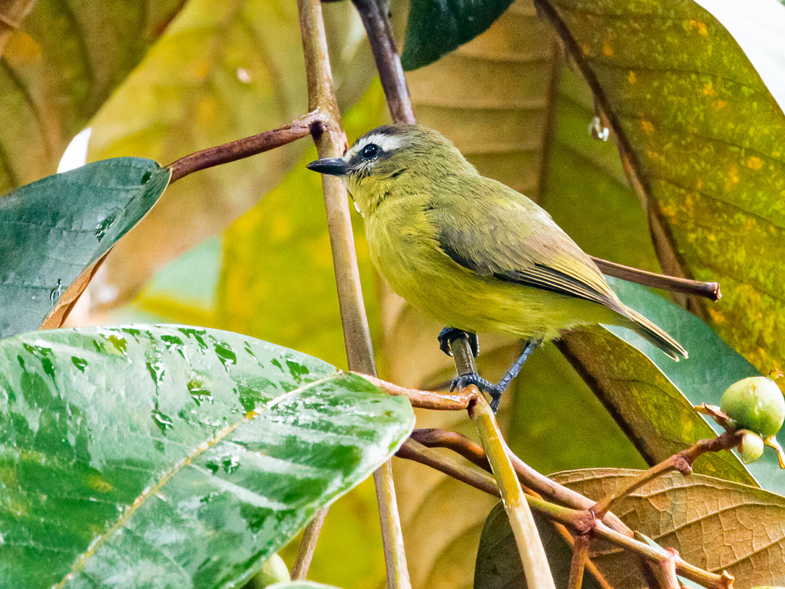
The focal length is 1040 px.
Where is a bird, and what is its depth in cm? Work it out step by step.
Position in the image: (474, 249)
Opposite edges: (325, 158), (676, 361)
Span in the image = sqrt((676 - 325)^2 + (361 - 158)^2) = 405 px
True span ≈ 10.8 cm
Distance from the camera = focal length * true span / span in the image = 1040 * 10.8 / 405 = 27.7 cm
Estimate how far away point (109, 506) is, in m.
0.147
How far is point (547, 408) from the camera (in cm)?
31.0
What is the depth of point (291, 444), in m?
0.156
